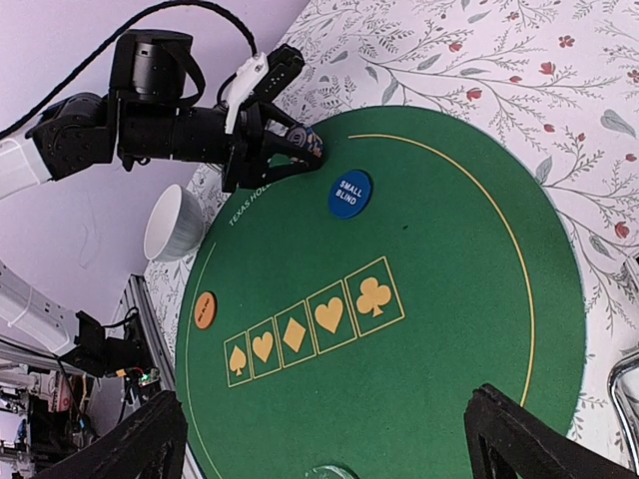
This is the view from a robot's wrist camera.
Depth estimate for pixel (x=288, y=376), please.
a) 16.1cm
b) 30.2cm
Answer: b
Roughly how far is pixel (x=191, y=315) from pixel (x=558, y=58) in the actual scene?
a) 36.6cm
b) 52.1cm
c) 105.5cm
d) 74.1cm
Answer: b
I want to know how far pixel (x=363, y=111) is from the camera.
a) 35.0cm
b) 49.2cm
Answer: a
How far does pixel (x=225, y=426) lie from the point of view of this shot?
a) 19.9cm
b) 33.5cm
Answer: b
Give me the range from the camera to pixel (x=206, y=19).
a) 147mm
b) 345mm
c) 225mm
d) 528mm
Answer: d
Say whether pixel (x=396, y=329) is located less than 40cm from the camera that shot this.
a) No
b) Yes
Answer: b
